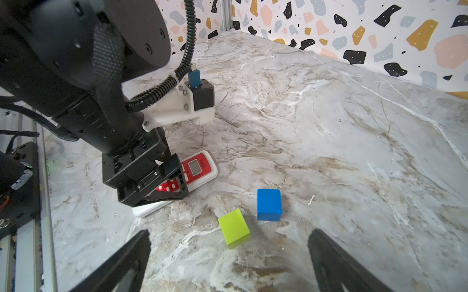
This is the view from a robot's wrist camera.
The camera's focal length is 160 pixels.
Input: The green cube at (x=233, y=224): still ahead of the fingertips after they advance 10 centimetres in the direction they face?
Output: No.
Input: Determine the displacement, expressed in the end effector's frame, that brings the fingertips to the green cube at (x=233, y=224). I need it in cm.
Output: right 0.6, then down 8.2, then forward 7.4
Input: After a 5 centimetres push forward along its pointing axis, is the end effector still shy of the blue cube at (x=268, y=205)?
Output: Yes.
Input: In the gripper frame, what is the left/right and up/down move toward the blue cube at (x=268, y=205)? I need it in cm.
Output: right 5.1, then down 7.0
